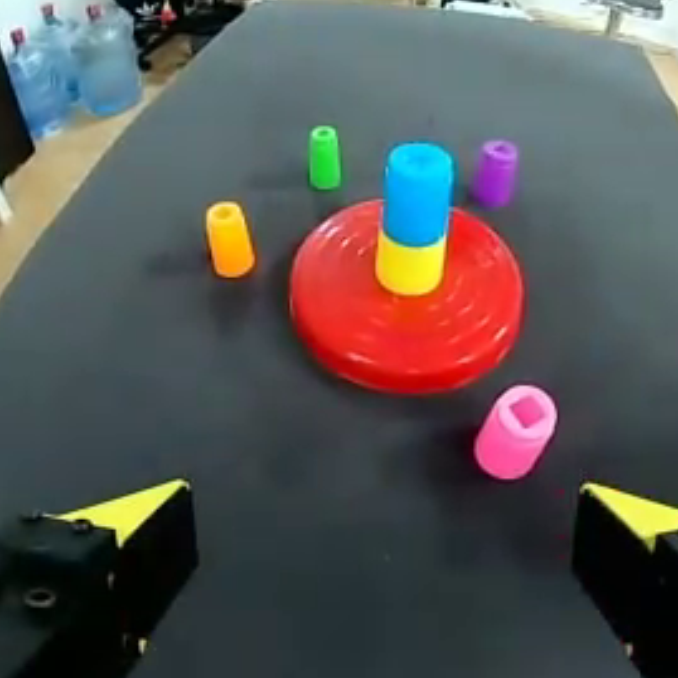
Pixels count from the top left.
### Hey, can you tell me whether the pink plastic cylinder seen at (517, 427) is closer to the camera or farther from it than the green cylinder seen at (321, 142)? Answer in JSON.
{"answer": "closer"}

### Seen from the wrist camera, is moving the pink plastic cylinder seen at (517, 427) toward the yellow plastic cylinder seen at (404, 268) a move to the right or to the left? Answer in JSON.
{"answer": "left"}

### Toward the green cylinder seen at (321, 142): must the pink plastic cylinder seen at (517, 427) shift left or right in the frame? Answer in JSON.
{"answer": "left"}

